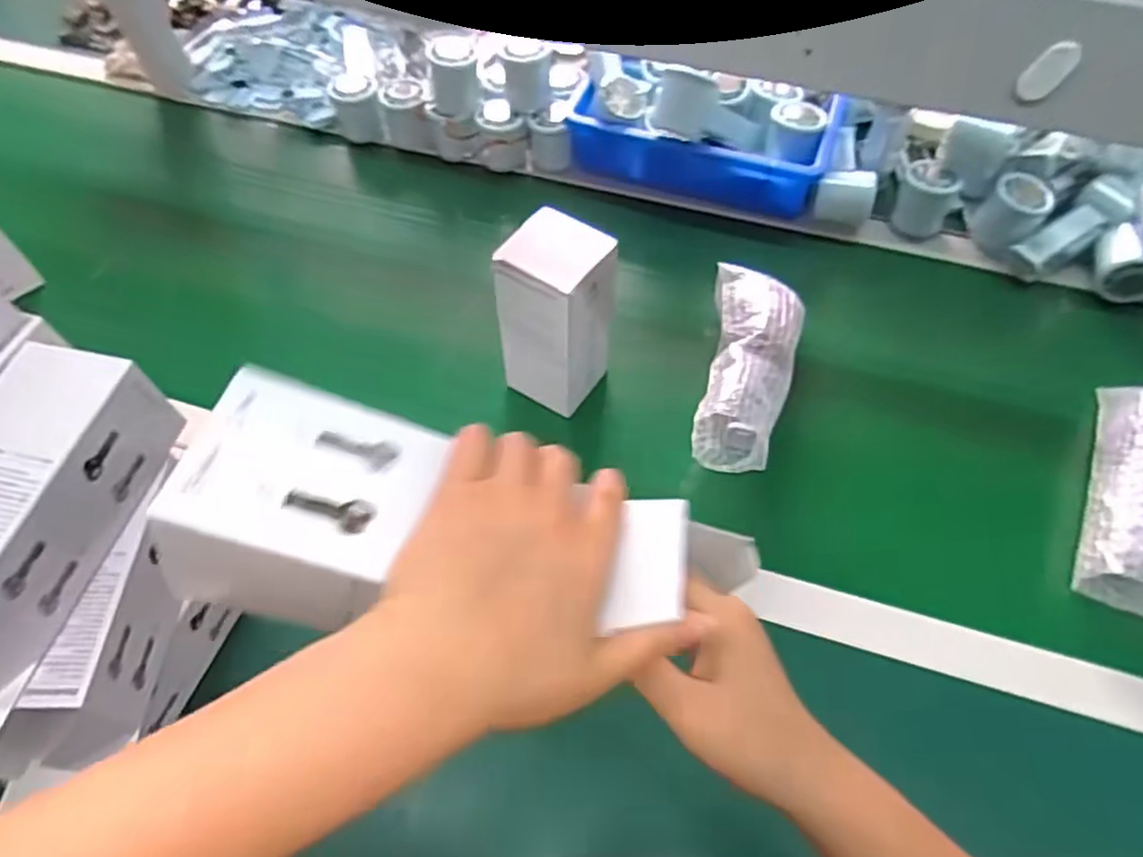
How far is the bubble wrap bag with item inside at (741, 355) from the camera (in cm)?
63.2
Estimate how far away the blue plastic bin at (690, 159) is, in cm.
80.0
